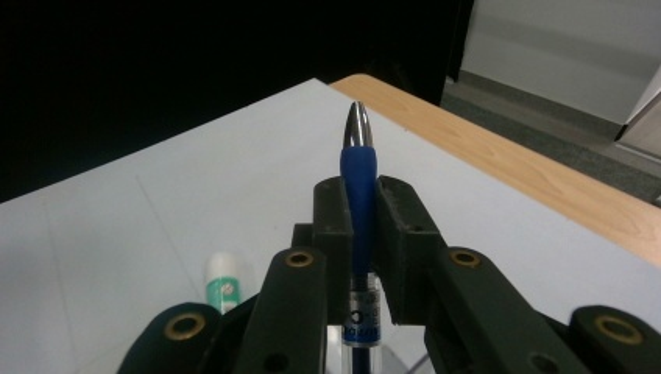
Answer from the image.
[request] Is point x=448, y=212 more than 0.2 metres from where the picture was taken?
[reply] yes
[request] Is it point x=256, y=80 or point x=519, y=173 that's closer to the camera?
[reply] point x=519, y=173
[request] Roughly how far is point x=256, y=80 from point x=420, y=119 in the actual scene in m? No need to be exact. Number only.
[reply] 0.61
